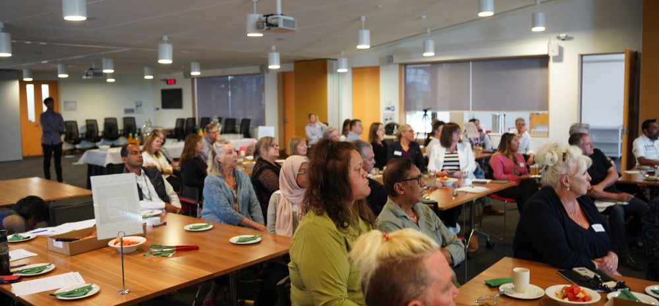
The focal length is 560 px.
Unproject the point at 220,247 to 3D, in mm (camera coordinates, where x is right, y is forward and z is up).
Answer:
(-664, 3396, -574)

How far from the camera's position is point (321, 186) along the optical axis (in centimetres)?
232

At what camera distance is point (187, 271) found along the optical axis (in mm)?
2910

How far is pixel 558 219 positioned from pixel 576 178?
0.27 metres

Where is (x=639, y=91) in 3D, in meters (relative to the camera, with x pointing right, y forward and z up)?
(5.33, 9.59, 1.05)

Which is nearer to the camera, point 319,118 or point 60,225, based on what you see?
point 60,225

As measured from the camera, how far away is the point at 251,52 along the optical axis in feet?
39.7

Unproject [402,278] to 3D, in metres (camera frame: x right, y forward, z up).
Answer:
(0.18, 1.38, -0.31)

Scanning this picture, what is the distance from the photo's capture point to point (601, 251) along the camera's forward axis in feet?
10.2

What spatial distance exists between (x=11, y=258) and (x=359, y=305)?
227cm

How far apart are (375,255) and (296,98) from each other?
1353 cm

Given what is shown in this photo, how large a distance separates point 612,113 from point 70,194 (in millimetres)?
13279

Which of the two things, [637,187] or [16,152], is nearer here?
[637,187]

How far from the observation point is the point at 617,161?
44.4 ft

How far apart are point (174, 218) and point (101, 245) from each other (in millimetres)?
905

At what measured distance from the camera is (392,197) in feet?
10.1

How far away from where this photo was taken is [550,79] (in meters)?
10.9

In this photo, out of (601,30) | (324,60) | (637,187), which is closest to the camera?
(637,187)

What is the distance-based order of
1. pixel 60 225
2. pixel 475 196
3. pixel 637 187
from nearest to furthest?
pixel 60 225 < pixel 475 196 < pixel 637 187

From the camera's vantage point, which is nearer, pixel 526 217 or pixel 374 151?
pixel 526 217

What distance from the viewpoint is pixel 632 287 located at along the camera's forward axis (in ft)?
8.35

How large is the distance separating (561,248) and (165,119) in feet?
64.3

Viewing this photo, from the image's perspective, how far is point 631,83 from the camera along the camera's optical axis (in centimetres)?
973
